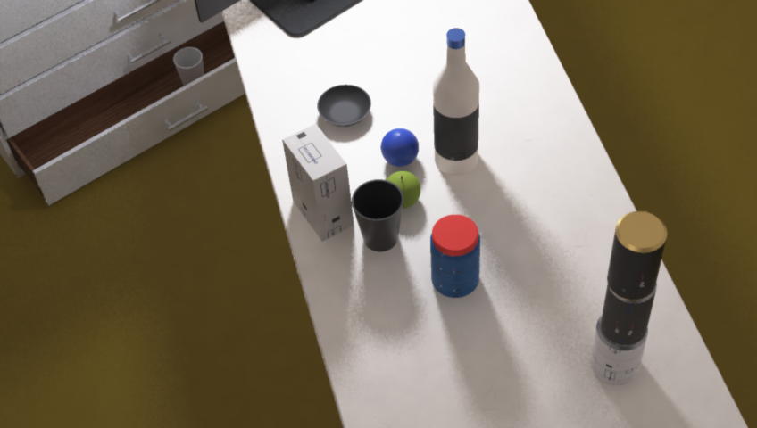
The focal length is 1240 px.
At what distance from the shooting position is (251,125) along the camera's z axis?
3095 mm

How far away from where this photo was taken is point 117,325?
2.763 metres

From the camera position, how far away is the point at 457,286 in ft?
6.376

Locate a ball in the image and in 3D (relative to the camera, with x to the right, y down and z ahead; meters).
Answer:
[399,147], at (0.035, -0.112, 2.091)

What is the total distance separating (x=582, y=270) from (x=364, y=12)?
2.305 ft

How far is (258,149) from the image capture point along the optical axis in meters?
3.047

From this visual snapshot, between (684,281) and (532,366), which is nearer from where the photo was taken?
(532,366)

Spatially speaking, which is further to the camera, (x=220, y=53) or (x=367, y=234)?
(x=220, y=53)

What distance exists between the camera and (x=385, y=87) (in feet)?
7.394

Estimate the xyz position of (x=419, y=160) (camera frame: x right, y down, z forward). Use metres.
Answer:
(0.070, -0.092, 2.148)

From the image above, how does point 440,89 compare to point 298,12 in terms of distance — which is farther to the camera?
point 298,12

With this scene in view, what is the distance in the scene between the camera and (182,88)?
2997mm

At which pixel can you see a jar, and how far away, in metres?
(455, 256), 1.884 metres

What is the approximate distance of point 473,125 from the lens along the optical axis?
2.037m

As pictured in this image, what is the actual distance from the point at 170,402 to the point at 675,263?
45.48 inches

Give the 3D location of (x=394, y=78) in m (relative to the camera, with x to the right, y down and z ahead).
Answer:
(0.029, -0.249, 2.267)

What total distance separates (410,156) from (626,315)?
1.767 ft

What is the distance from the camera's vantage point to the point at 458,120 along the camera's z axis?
79.13 inches

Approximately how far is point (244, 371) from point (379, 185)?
83.0cm
